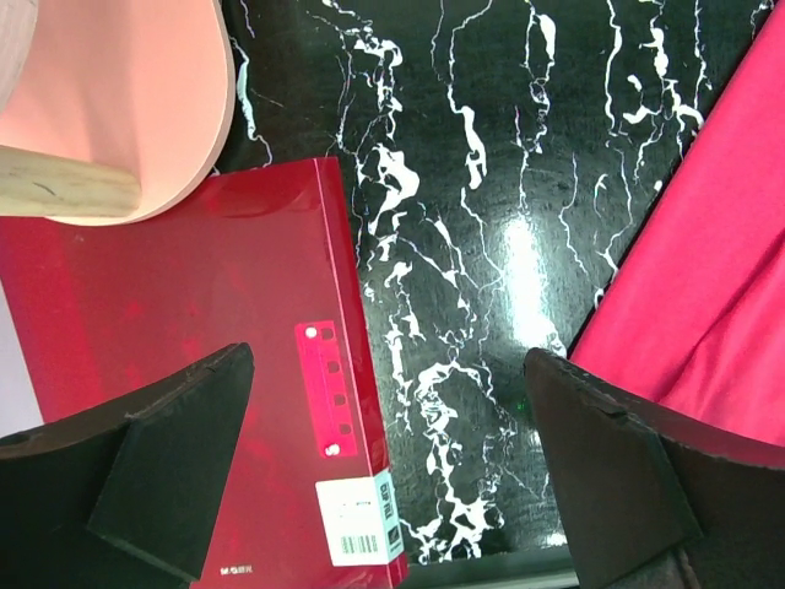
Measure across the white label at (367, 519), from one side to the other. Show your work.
Physical size ≈ 5.4 cm
Opposite edges: (325, 527), (398, 514)
Apparent size = √((398 − 325)² + (527 − 514)²) = 74 px
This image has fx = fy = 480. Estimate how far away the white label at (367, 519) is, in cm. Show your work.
Distance from the camera = focal length × physical size ÷ apparent size = 480 × 5.4 ÷ 74 = 35.0 cm
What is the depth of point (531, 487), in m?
0.35
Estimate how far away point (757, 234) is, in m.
0.31
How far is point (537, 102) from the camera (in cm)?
30.8
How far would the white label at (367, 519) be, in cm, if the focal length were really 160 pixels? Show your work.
Distance from the camera = focal length × physical size ÷ apparent size = 160 × 5.4 ÷ 74 = 11.7 cm
